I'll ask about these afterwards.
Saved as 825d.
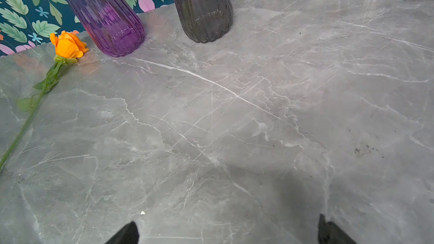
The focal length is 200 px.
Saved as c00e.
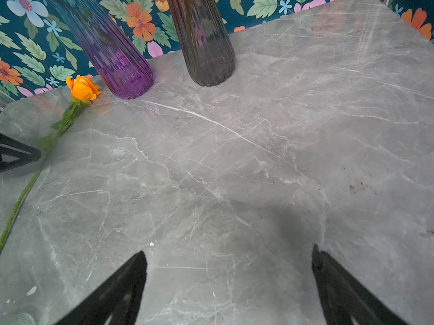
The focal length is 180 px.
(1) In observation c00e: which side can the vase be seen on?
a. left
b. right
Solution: a. left
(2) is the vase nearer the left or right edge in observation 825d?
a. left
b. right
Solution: a. left
